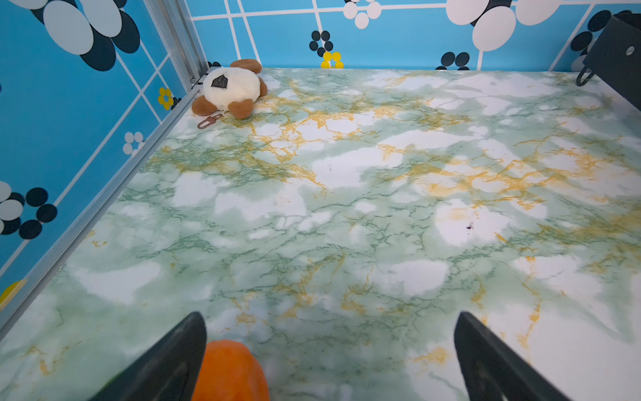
So which is further, the spot at (x=616, y=61) or the spot at (x=170, y=399)?
[1] the spot at (x=616, y=61) [2] the spot at (x=170, y=399)
=> [1]
Depth check: is the spot at (x=274, y=310) in front of the spot at (x=195, y=121) from the camera's point of view?
[1] Yes [2] No
=> [1]
How far is the spot at (x=371, y=290) from me, looking through this camera?
[1] 42.3 centimeters [2] 28.2 centimeters [3] 18.8 centimeters
=> [3]
Estimate the distance from the camera to the spot at (x=583, y=142).
[1] 109.9 centimeters [2] 67.7 centimeters [3] 41.7 centimeters [4] 25.7 centimeters
=> [4]
Can you tell how far the spot at (x=482, y=253) is from the camera?
[1] 13.6 centimeters [2] 19.7 centimeters
=> [2]
